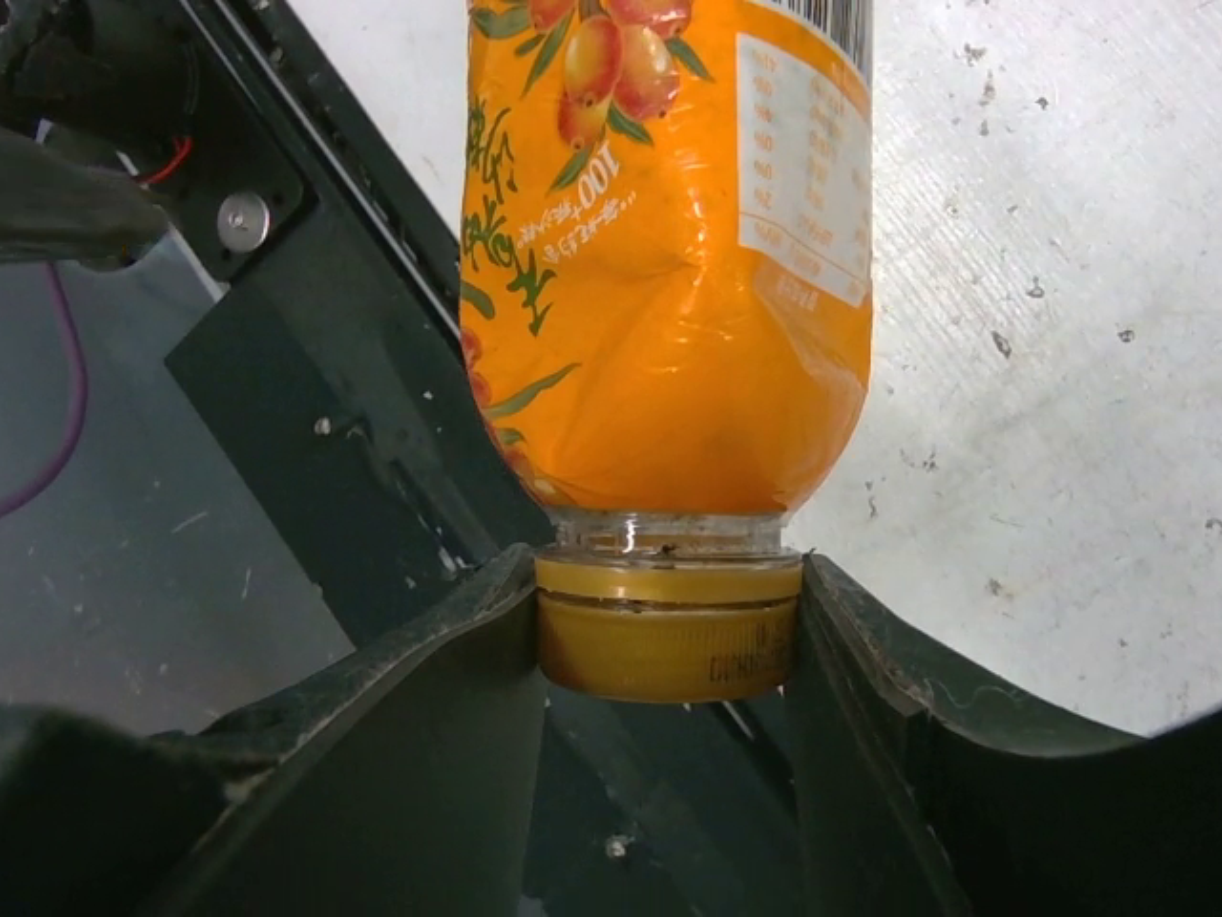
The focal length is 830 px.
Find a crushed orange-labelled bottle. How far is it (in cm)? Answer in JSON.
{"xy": [667, 199], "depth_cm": 9.9}
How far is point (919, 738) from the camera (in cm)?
6.6
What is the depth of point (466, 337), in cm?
12.9
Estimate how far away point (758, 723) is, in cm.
35.8
